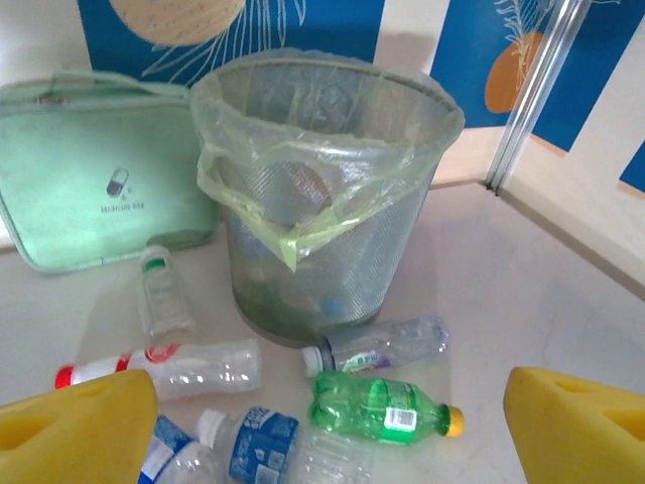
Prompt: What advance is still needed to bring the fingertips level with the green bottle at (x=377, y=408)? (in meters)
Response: roughly 0.21m

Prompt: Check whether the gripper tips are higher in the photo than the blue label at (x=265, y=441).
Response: yes

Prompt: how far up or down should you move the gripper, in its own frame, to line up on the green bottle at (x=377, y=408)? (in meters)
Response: 0.24m down

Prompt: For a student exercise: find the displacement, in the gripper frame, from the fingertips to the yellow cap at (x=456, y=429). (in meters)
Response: 0.13m right, 0.28m down, 0.21m forward

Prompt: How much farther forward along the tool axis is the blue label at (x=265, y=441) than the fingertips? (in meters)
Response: roughly 0.16m

